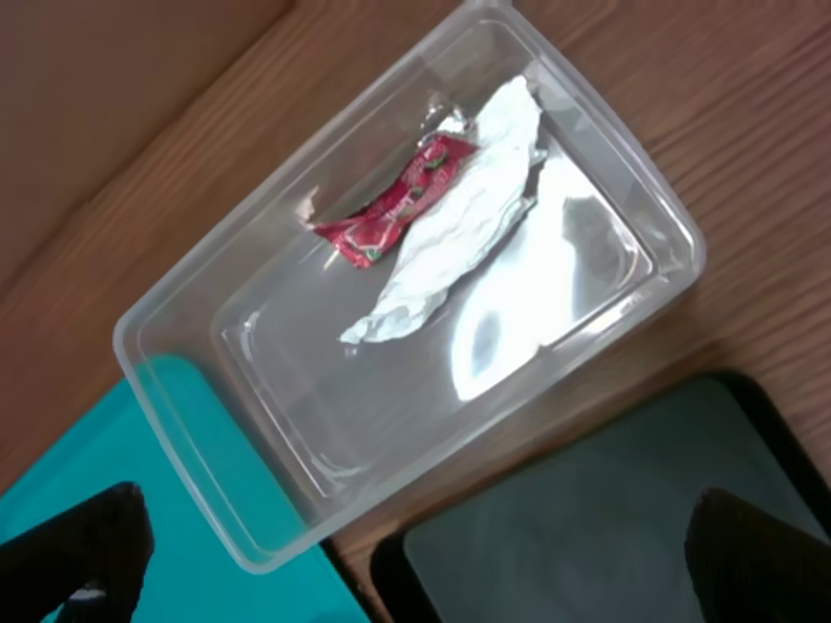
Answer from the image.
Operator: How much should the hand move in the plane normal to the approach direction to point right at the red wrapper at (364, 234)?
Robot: left 38 mm, down 44 mm
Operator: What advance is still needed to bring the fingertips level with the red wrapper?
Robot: 306 mm
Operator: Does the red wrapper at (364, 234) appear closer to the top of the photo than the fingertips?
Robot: yes
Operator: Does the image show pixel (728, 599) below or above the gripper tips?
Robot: below
